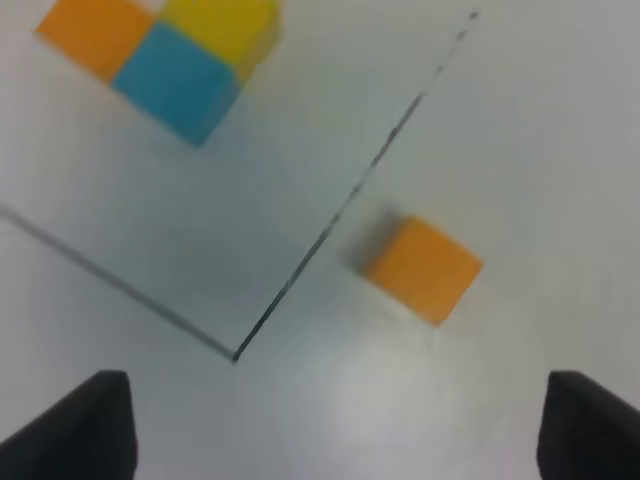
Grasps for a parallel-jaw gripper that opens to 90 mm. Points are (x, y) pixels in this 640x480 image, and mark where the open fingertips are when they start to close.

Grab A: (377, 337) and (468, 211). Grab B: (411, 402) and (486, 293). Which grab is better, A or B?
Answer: A

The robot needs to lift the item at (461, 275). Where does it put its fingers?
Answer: [[364, 231], [466, 305]]

